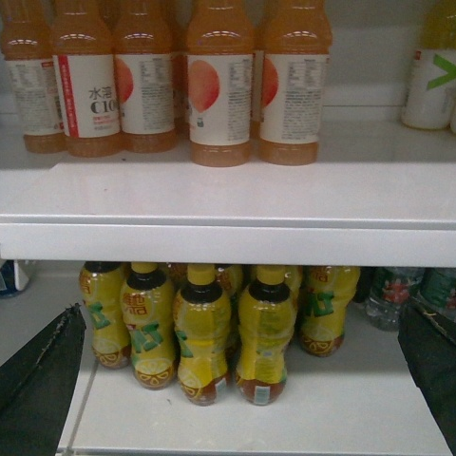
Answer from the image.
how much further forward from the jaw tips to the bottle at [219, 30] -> Looks like 0.312 metres.
